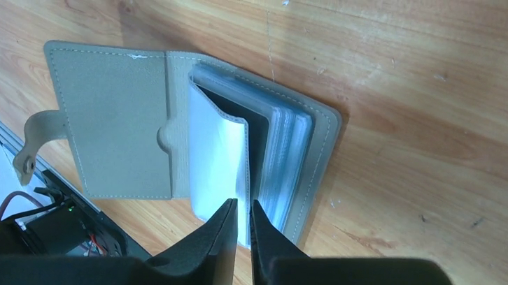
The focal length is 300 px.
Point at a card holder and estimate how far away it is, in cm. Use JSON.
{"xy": [166, 141], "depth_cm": 18.4}
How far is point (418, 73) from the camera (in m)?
0.103
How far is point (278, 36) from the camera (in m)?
0.129
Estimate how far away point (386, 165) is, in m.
0.126
